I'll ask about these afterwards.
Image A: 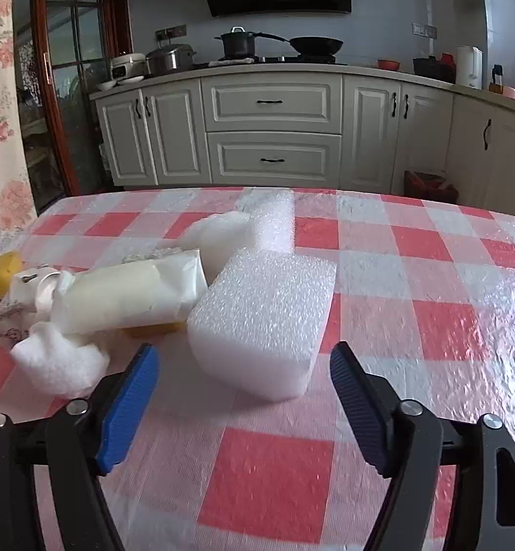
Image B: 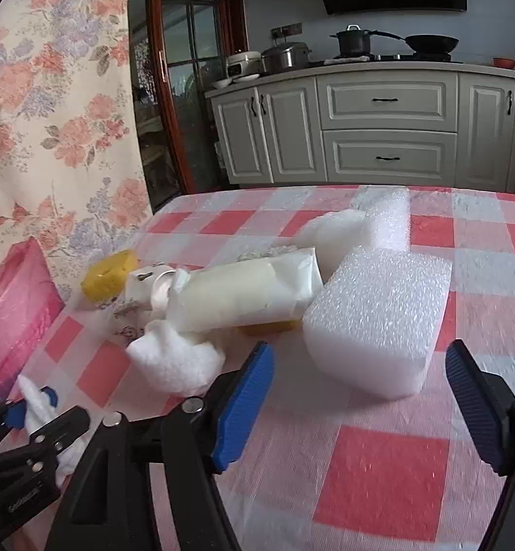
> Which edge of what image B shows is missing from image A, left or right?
left
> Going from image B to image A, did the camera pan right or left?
right
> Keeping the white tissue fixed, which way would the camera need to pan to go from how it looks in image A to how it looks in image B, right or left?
left
